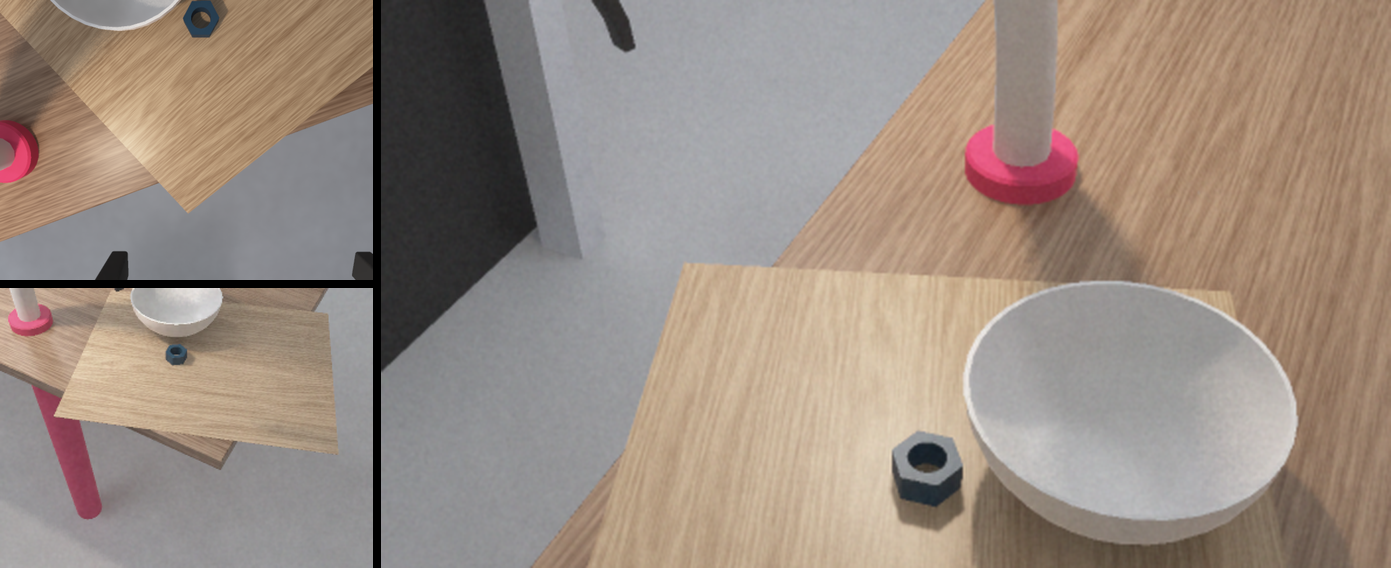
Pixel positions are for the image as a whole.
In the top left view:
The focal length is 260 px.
Q: lateral offset of the nut from the end effector's fingertips. Reply in plain English.
About 0.004 m to the left, I think.
What's the camera depth reading for the nut? Reply in plain English.
The camera is 0.322 m from the nut.
Based on the hand-eye camera, up or down to aim at the nut? Reply in plain English.
Shift up, then it points at the nut.
